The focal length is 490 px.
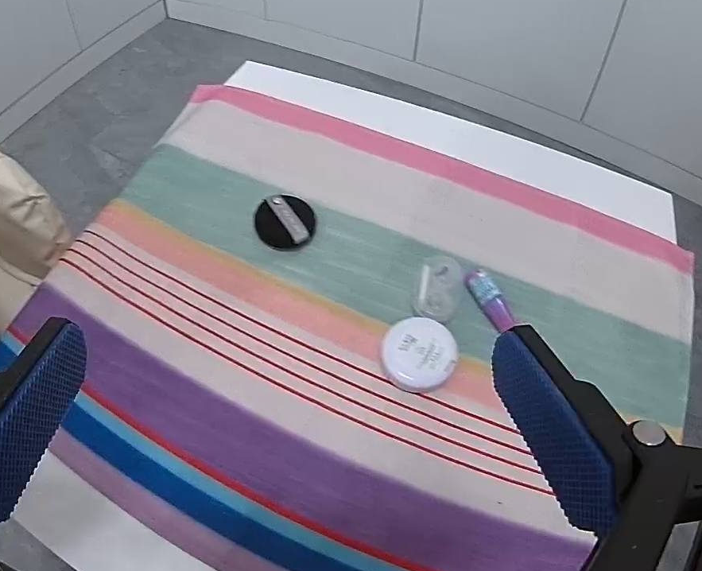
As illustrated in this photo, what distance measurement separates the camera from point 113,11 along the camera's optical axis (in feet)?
3.925

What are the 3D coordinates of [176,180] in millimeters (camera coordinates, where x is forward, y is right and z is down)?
(441, -167, -98)

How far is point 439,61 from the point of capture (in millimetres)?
1154

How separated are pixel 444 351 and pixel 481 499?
0.113 m

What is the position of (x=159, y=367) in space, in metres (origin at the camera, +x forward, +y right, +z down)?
(0.347, -0.141, 0.066)

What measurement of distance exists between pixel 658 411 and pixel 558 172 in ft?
0.877

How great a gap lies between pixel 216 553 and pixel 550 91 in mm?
1172

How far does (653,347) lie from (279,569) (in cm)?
34.6

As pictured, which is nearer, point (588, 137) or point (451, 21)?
point (451, 21)

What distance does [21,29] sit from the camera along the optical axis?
939 mm

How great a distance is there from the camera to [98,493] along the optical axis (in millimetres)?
293

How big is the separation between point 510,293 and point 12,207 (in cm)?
44.2

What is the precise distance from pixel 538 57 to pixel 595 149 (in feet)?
0.980

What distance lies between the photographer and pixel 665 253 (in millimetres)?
431

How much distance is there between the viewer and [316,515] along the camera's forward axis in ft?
0.998

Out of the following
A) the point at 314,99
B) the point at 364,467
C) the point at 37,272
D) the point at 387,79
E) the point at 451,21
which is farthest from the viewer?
the point at 387,79

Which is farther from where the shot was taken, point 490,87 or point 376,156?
point 490,87

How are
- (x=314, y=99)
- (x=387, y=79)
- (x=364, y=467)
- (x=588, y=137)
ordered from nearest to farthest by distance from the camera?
(x=364, y=467)
(x=314, y=99)
(x=588, y=137)
(x=387, y=79)

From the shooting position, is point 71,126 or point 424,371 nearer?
point 424,371

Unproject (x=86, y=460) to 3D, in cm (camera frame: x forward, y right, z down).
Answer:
(30.3, -18.2, 13.7)

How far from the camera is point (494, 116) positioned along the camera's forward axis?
121.1 cm

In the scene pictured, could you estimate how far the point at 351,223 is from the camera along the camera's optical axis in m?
0.430

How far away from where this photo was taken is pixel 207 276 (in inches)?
15.42
